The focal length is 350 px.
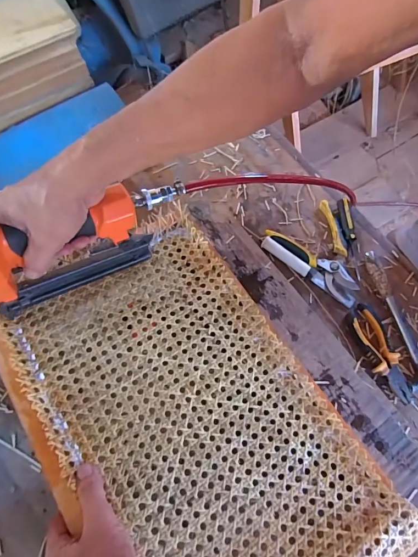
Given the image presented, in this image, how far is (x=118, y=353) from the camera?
45.5 cm

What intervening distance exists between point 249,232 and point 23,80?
1.454 m

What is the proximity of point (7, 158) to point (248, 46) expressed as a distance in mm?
1736

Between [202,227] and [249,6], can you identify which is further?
[249,6]

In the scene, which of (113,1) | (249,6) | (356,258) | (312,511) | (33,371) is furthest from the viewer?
(113,1)

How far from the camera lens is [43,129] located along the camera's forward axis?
170.5 cm

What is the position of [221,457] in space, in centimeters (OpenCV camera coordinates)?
(1.6, 20.6, 40.6)

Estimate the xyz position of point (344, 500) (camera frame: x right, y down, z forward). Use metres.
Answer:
(0.154, 0.251, 0.389)

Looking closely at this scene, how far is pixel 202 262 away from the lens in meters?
0.513

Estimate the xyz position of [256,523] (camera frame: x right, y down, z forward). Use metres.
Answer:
(0.053, 0.267, 0.381)

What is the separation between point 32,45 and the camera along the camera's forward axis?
1480 mm

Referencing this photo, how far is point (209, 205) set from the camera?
589mm

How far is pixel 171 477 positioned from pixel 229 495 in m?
0.068

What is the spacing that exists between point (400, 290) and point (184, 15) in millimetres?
1912

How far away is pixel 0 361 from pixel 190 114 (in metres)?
0.360

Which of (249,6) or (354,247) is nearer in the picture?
(354,247)

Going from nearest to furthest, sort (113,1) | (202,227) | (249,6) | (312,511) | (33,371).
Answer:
(312,511)
(33,371)
(202,227)
(249,6)
(113,1)

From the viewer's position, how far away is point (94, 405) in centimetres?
42.6

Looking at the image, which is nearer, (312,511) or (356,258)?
(312,511)

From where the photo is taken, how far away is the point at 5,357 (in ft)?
1.428

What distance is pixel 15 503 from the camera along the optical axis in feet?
1.667

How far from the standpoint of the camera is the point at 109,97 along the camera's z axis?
69.14 inches

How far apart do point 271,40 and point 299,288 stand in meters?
0.405
